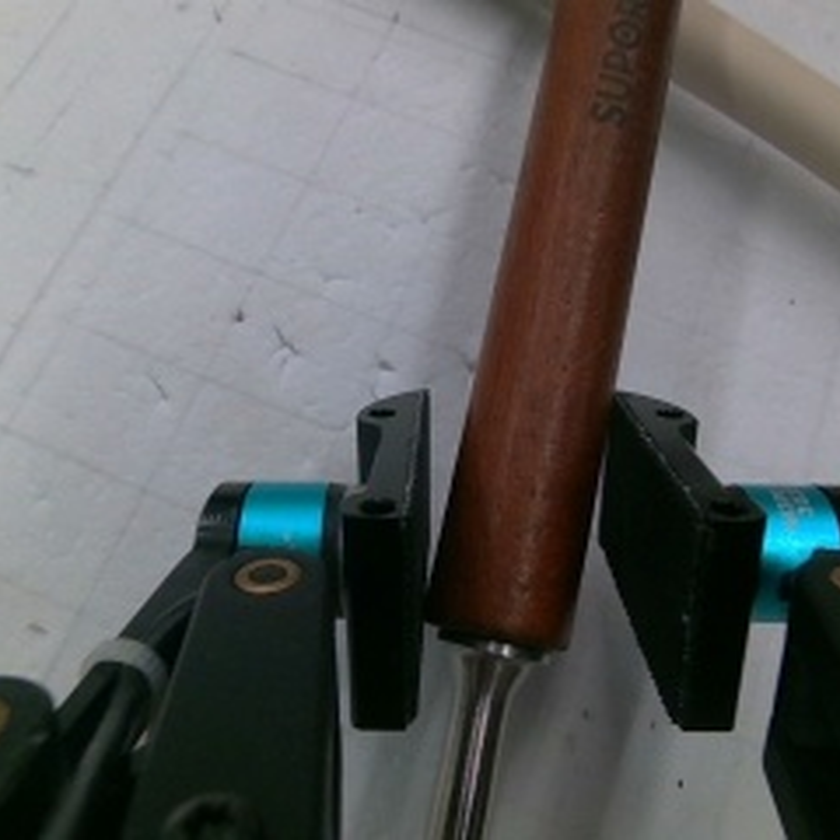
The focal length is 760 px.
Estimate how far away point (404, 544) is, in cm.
7.0
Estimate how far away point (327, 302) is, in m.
0.125
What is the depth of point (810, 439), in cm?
12.3
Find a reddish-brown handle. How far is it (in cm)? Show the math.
Location: (512, 540)
Edge pixels: (494, 303), (621, 329)
Apparent span = sqrt((621 - 494)^2 + (329 - 303)^2) = 130 px
Actual span ≈ 1.5 cm
Depth = focal length * actual span / apparent span = 760 * 1.5 / 130 = 8.8 cm
